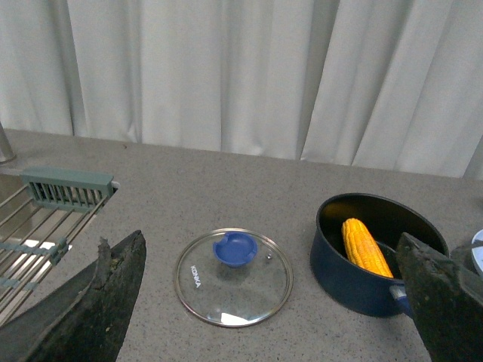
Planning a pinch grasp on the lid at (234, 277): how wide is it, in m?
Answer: roughly 0.169 m
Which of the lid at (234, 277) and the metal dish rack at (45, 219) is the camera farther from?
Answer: the metal dish rack
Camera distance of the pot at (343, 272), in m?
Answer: roughly 0.375 m
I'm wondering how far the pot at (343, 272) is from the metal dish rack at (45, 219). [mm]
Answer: roughly 571 mm
